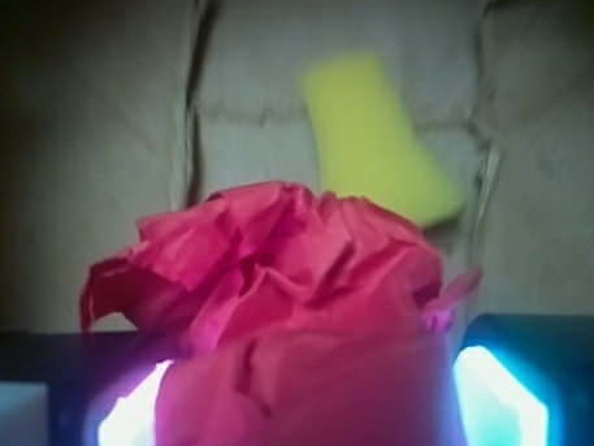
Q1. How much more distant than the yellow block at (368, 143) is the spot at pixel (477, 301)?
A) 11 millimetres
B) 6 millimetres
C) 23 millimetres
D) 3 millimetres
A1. C) 23 millimetres

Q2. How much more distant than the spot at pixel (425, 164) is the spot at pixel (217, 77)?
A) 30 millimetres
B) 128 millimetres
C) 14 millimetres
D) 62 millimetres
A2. A) 30 millimetres

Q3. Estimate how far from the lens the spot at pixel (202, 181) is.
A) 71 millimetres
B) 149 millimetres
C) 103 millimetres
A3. B) 149 millimetres

